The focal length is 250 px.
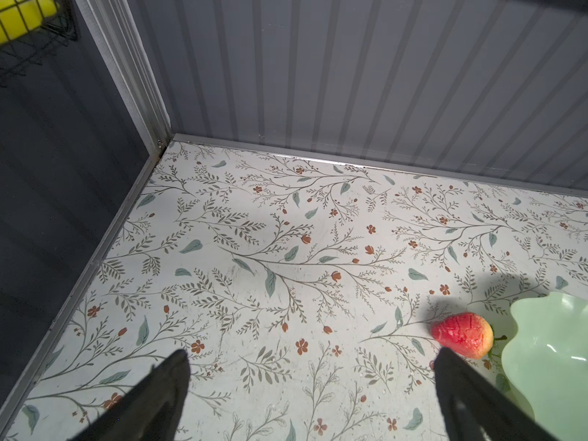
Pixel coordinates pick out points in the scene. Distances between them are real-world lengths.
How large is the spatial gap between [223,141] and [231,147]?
36mm

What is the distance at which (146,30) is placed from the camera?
16.01 inches

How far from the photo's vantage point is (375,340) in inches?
12.81

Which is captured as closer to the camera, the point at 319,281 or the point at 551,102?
the point at 319,281

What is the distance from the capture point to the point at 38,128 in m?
0.32

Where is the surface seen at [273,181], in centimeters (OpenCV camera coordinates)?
(-3.6, -6.8, 46.7)

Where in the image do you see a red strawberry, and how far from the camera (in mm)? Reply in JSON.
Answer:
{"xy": [462, 336], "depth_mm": 291}

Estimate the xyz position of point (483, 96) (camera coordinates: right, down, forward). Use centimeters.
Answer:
(33.7, -20.6, 41.6)

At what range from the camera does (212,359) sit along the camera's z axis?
1.003ft

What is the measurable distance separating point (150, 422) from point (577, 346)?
1.655 feet

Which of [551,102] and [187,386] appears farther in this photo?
[551,102]

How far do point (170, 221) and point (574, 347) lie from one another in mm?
611

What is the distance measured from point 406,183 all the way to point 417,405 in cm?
35.1

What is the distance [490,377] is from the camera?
306 mm

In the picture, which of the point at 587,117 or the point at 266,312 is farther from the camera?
the point at 587,117

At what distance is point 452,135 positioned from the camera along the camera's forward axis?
48.0cm

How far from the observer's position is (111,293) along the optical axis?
341mm

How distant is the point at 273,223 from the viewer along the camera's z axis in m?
0.42
